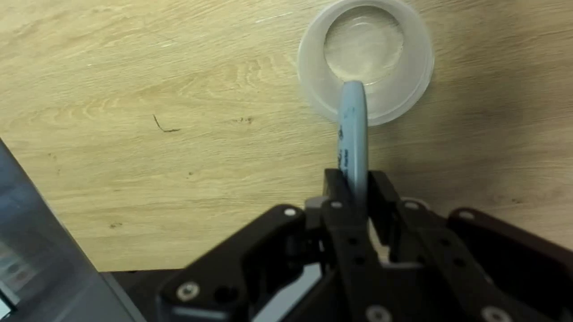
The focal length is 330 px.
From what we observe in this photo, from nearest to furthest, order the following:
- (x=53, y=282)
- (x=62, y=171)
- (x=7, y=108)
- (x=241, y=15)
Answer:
(x=241, y=15) < (x=7, y=108) < (x=62, y=171) < (x=53, y=282)

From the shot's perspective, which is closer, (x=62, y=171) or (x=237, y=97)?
(x=237, y=97)

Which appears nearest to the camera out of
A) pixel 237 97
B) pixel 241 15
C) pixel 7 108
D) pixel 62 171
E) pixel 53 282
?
pixel 241 15

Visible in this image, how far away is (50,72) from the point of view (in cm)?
44.6

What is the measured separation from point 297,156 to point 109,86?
269 millimetres

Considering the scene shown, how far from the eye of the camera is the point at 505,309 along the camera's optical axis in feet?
0.231

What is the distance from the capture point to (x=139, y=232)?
22.70 inches

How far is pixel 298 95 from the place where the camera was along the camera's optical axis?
15.48 inches

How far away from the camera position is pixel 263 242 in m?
0.102

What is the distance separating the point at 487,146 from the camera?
381mm

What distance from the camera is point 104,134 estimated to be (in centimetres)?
48.3

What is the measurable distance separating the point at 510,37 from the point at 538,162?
153 millimetres

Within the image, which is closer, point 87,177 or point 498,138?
point 498,138

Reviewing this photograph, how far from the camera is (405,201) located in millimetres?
132

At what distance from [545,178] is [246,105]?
368 millimetres

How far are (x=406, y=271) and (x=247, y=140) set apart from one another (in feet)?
1.184

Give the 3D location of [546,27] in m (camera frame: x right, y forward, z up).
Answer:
(0.244, 0.312, 0.128)

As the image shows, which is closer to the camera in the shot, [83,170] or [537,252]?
[537,252]

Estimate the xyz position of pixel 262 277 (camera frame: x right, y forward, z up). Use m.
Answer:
(-0.008, 0.106, -0.037)

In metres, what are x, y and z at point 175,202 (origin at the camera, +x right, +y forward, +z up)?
(-0.179, 0.523, -0.064)

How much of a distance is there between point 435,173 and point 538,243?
32.4 centimetres

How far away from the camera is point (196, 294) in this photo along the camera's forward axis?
8.2 centimetres

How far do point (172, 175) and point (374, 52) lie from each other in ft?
1.096
